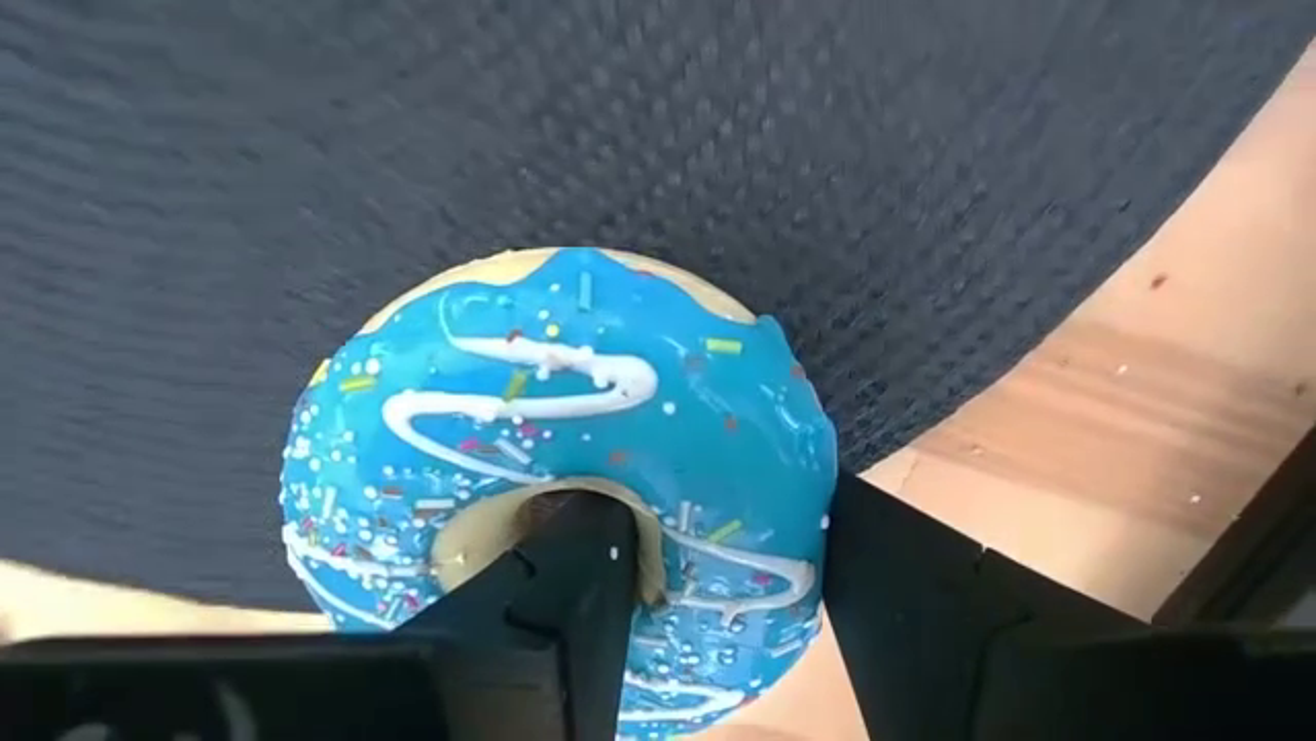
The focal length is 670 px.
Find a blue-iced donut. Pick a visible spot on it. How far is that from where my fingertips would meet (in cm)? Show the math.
Where the fingertips would meet: at (725, 487), depth: about 10.9 cm
Blue-iced donut: at (556, 453), depth: about 8.0 cm
Forward = object depth - fingertip depth = 8.0 - 10.9 = -2.9 cm
Right of the fingertips: about -2.3 cm
Down from the fingertips: about -0.9 cm
Straight-line distance = sqrt(forward^2 + right^2 + down^2) = sqrt((-2.9)^2 + (-2.3)^2 + (-0.9)^2) = 3.8 cm
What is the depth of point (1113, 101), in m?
0.089
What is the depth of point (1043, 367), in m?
0.108
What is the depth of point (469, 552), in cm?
8.7
